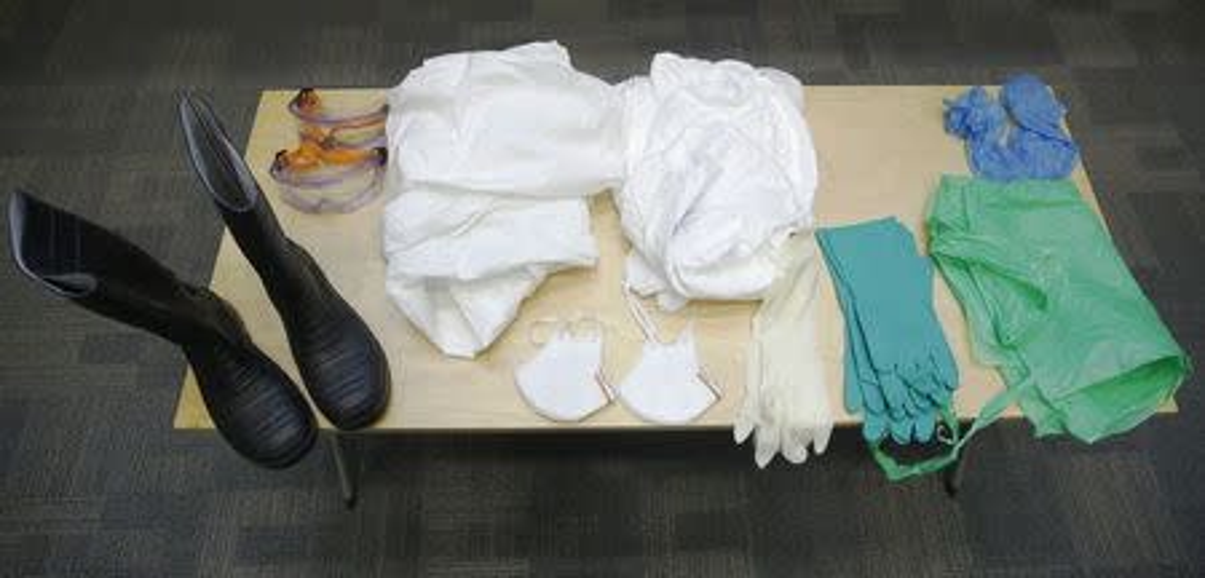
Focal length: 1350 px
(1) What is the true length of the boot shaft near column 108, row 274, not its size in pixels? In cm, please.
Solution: 26.9 cm.
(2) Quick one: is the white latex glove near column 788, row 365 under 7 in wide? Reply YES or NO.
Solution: YES.
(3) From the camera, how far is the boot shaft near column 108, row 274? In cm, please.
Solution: 149.5 cm.
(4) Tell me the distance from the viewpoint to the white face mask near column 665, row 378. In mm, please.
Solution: 1612 mm.
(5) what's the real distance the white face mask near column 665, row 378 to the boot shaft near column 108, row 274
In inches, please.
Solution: 25.5 in.
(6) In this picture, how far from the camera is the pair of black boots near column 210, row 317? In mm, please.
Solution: 1561 mm.
